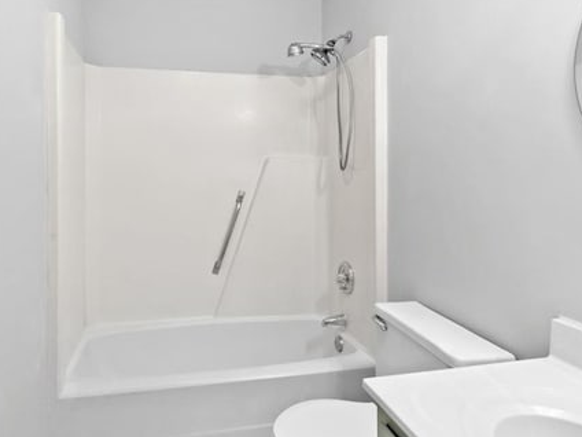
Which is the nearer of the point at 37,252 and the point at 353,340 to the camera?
the point at 37,252

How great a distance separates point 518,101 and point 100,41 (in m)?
2.11

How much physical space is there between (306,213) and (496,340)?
1.43 m

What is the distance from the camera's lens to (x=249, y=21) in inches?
98.5

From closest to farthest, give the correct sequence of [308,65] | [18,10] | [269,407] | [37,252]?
[18,10] → [37,252] → [269,407] → [308,65]

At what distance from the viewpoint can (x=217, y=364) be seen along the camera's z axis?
2449mm

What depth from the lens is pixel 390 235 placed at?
1970mm

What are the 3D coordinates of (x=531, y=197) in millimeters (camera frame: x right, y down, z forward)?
(671, -65, 1268)

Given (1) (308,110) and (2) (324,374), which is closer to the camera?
(2) (324,374)

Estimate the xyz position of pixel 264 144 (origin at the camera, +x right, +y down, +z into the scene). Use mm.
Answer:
(-180, -469, 2575)

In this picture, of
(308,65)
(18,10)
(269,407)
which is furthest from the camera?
(308,65)

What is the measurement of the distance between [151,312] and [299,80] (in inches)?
67.6

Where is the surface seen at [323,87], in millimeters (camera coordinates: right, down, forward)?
(190, -825, 2575)

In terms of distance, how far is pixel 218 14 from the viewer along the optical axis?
95.8 inches

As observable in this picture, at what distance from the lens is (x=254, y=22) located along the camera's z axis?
2.51m

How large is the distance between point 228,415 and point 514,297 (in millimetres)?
1222

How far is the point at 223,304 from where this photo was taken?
8.35ft

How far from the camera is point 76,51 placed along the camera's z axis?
1.89 m

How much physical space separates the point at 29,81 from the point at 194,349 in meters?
1.72

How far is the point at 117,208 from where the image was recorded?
2302 mm

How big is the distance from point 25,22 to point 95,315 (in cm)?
164

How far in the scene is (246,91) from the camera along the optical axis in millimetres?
2509

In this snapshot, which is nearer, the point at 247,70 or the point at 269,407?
the point at 269,407
